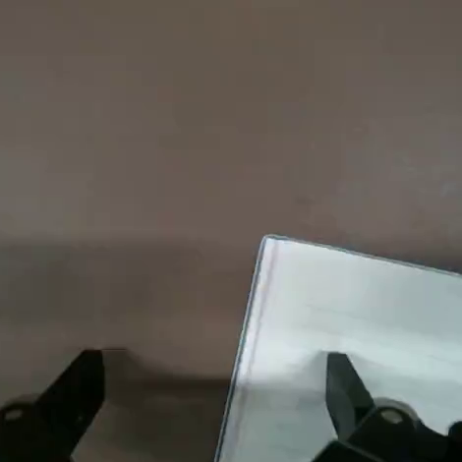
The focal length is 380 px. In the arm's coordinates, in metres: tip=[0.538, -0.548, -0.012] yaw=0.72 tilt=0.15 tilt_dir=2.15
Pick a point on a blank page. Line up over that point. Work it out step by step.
Blank page: pixel (450, 345)
Spot straight below the gripper: (217, 357)
Offset right in the image ≈ 0.086 m
Offset up in the image ≈ 0.010 m
Image right, in the arm's axes = (cos(yaw), sin(yaw)) = (cos(0.72), sin(0.72)) = (0.752, 0.659)
Image up, in the arm's axes = (-sin(yaw), cos(yaw)) = (-0.659, 0.752)
Move = offset right × image right + offset up × image up = 0.086 × (0.752, 0.659) + 0.010 × (-0.659, 0.752) = (0.058, 0.064) m
Target = tip + move = (0.538, -0.548) + (0.058, 0.064) = (0.596, -0.484) m
Length of the move = √(0.058² + 0.064²) = 0.086 m
Lined up to begin with (within 0.02 m)? 0.086 ≥ 0.02, so no
